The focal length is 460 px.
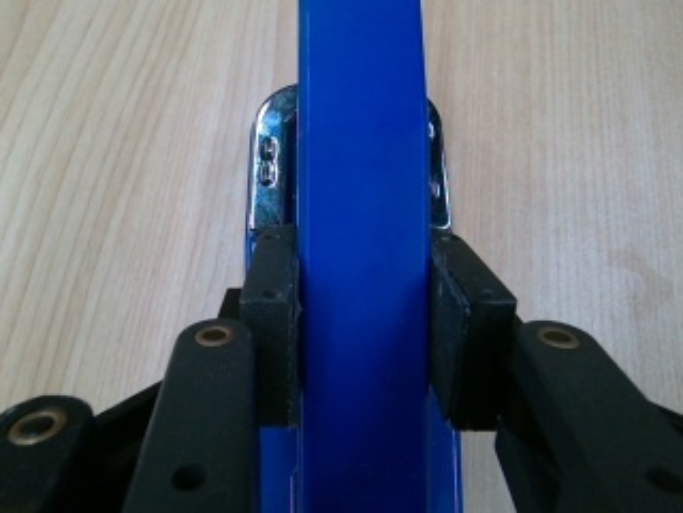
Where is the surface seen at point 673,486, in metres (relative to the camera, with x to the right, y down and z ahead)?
(0.034, 0.024, 0.050)

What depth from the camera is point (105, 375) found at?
4.91 inches

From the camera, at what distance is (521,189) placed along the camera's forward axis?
0.141 meters

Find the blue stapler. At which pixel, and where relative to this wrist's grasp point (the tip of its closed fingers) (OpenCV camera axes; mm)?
(359,214), offset (1, -10, -27)

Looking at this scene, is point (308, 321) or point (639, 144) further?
point (639, 144)

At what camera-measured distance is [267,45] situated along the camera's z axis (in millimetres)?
160

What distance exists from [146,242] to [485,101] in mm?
116

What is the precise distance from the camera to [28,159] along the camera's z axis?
147 millimetres

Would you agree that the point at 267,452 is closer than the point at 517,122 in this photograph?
Yes

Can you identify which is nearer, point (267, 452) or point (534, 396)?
point (534, 396)

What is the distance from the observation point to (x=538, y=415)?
0.063 m

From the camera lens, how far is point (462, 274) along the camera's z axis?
0.268 feet

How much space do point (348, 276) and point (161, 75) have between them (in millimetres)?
117

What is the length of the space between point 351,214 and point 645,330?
0.095m

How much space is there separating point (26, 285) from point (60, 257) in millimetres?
13

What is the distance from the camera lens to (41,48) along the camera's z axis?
16.1 cm

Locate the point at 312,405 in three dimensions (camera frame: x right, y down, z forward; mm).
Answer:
(-5, 26, 82)

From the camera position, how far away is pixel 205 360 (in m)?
0.066
